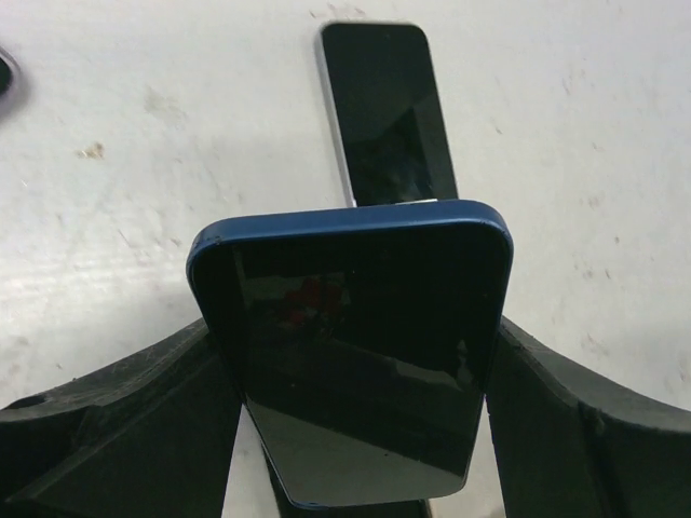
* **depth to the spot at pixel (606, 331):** 33 centimetres.
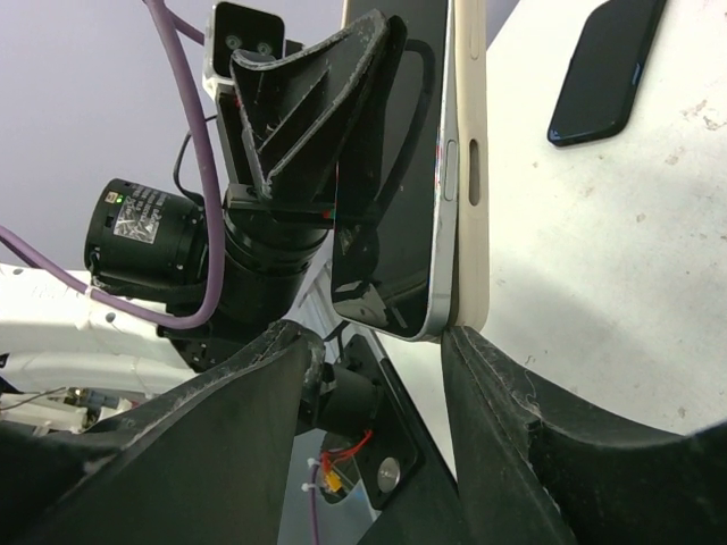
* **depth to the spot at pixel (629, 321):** 32 centimetres.
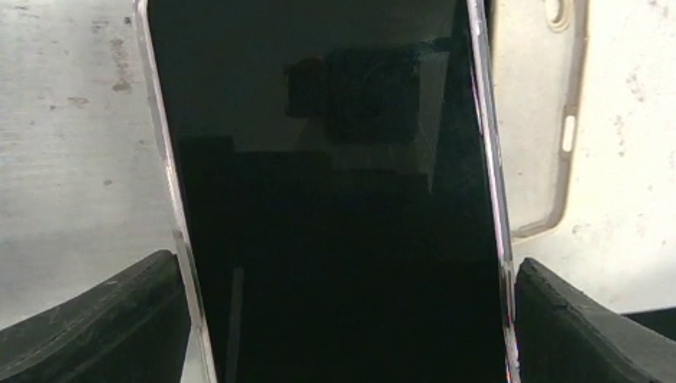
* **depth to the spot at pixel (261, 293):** 14 centimetres.
